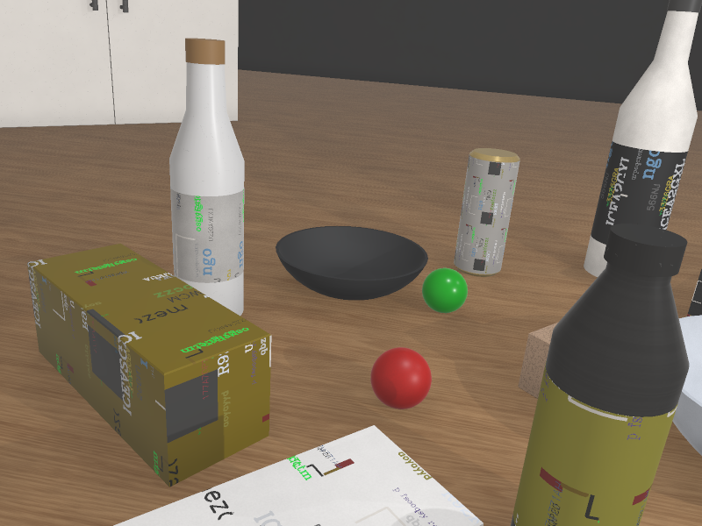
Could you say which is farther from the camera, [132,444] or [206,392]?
[132,444]

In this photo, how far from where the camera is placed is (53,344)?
433mm

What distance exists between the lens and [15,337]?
1.583 ft

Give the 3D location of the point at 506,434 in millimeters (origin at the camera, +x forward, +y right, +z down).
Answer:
(410, 105, 116)

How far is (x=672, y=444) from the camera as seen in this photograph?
412 millimetres

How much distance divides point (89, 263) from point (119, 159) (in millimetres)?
678

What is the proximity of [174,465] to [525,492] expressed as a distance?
189mm

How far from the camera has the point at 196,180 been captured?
1.560 ft

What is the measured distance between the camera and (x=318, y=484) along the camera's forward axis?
0.825ft

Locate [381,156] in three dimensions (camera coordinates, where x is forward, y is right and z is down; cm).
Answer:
(124.6, 6.2, -21.9)

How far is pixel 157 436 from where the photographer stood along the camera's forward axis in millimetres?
338

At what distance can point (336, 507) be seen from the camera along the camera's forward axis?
240 mm

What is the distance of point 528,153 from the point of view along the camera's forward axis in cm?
139.1

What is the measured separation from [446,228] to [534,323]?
279mm

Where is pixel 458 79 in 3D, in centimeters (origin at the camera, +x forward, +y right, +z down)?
(278.3, 49.3, -84.4)

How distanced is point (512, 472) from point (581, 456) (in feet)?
0.38

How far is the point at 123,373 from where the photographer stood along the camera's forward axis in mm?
353

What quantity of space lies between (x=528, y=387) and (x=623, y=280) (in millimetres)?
220

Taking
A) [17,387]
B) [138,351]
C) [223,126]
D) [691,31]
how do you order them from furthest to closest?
[691,31], [223,126], [17,387], [138,351]

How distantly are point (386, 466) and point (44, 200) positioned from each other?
2.362 feet

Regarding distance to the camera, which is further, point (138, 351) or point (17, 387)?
point (17, 387)

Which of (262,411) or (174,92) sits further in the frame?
(174,92)

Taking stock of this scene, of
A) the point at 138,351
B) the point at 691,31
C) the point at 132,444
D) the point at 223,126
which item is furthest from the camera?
the point at 691,31
